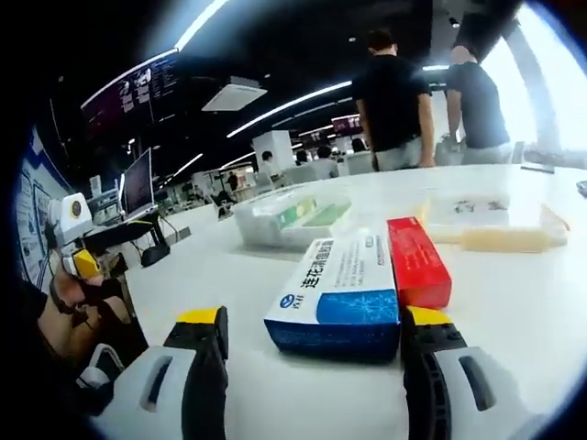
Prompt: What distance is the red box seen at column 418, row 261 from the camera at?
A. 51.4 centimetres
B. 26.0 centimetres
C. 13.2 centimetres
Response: C

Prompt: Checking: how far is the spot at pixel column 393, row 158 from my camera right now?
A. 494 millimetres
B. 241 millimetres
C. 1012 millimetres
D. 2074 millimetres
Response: C

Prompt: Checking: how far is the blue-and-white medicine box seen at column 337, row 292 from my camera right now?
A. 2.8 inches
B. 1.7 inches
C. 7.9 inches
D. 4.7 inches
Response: D

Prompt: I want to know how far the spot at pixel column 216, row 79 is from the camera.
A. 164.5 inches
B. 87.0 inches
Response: B

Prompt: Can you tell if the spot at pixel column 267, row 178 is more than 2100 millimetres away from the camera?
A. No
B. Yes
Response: B

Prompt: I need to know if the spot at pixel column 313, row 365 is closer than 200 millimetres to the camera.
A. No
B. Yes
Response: B

